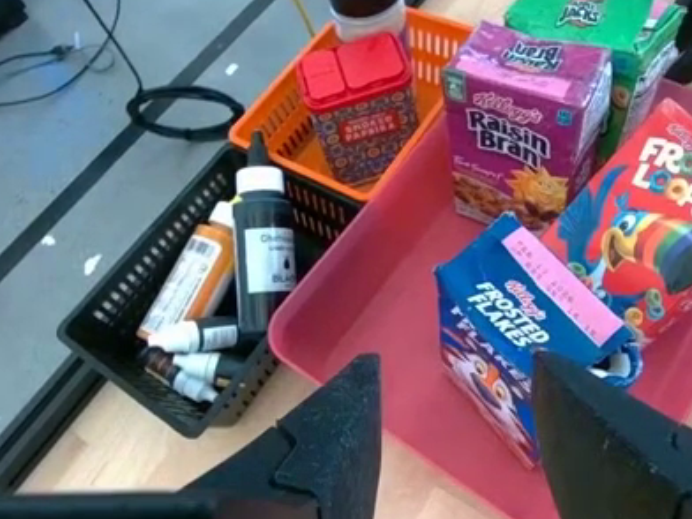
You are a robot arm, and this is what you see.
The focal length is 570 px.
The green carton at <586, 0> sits 27.4 cm from the camera.
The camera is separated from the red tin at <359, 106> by 34.2 cm.
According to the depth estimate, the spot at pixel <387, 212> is 32.3 cm from the camera.
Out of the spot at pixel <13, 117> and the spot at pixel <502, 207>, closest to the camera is the spot at pixel <502, 207>.
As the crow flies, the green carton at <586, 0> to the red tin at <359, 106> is 13.5 cm.
